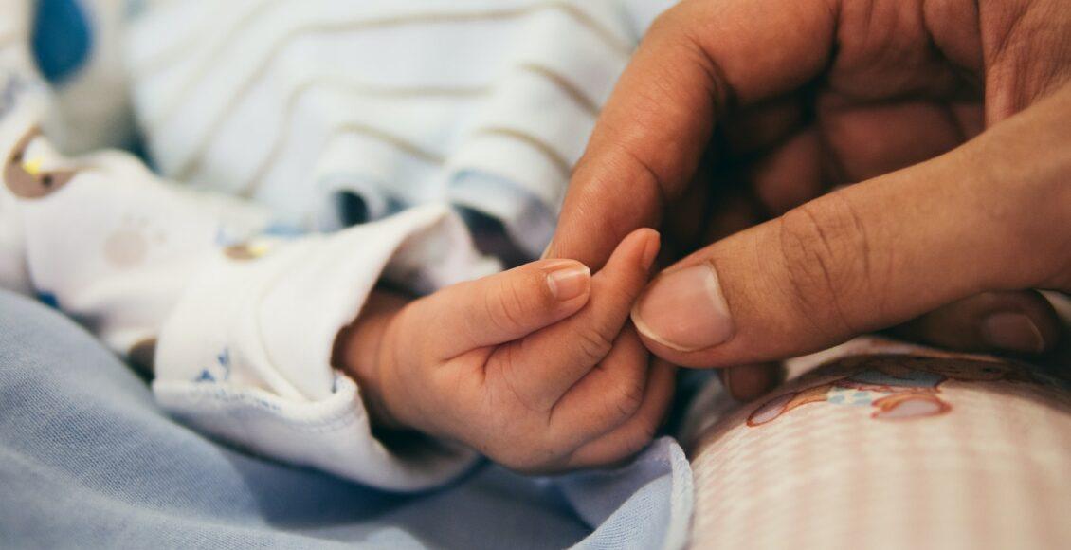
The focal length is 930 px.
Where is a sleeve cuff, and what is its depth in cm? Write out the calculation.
Pixel: (288, 344)
Endpoints: (186, 421), (468, 241)
Span in pixels = sqrt((468 - 186)^2 + (421 - 241)^2) = 335 px
True span: about 5.5 cm
Depth = focal length * true span / span in pixels = 930 * 5.5 / 335 = 15.3 cm
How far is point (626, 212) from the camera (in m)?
0.135
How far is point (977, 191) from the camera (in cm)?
10.5
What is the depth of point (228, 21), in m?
0.205
